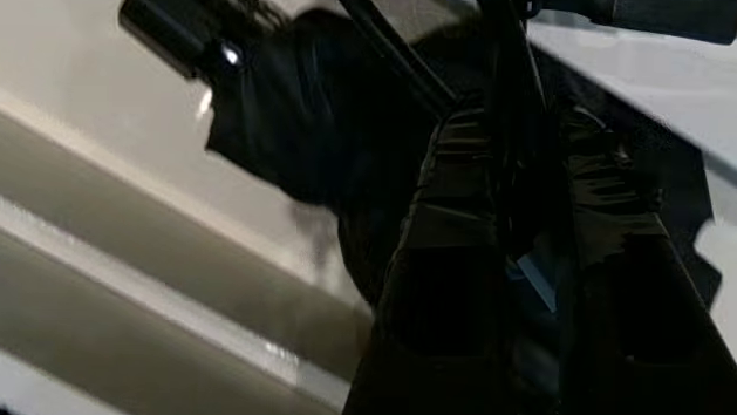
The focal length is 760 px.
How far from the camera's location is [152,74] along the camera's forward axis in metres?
0.343

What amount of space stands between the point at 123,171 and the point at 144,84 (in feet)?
0.140

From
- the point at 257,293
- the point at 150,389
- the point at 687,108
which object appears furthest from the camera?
the point at 257,293

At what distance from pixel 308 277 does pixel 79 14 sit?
0.155 metres

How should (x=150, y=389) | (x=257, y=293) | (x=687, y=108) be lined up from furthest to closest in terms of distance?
1. (x=257, y=293)
2. (x=150, y=389)
3. (x=687, y=108)

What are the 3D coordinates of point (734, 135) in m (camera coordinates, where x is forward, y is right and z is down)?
(0.200, 0.102, -0.020)

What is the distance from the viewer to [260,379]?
30.7 centimetres

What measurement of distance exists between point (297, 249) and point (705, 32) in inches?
8.83

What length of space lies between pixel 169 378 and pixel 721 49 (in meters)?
0.214

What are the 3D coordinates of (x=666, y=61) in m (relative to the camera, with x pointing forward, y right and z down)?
(0.196, 0.081, -0.040)

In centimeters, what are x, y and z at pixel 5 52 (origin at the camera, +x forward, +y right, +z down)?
(35.1, -16.1, -7.0)

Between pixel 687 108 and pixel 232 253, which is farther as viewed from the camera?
pixel 232 253

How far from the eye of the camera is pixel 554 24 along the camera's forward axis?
0.197 m

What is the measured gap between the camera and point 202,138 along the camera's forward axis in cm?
35.1

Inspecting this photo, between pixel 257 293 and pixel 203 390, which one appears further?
pixel 257 293

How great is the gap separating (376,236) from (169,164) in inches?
4.62

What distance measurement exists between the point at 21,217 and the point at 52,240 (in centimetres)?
1.4

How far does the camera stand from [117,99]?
1.149 ft

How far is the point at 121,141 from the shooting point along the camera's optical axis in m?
0.358

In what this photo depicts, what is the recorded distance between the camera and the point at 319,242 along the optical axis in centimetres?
36.1

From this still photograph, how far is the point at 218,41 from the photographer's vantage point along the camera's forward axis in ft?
0.978

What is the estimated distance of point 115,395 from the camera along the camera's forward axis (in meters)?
0.264
